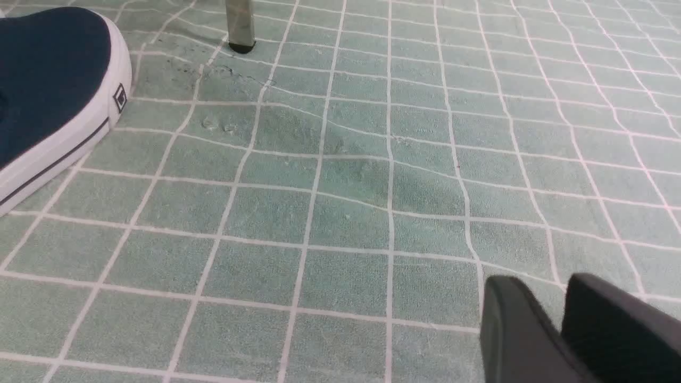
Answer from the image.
How far apart are the point at (177, 258) and the point at (340, 213) in real space, point to point?
9.2 centimetres.
the depth at the point at (437, 234)?
28.1 centimetres.
In this picture, how far from the camera is the point at (136, 139)?
30.6 centimetres.
Depth check: is the point at (177, 258) in front of the point at (356, 121) from the camera's point of view?
Yep.
how far the point at (136, 139) from the point at (356, 121)
14.7 centimetres.
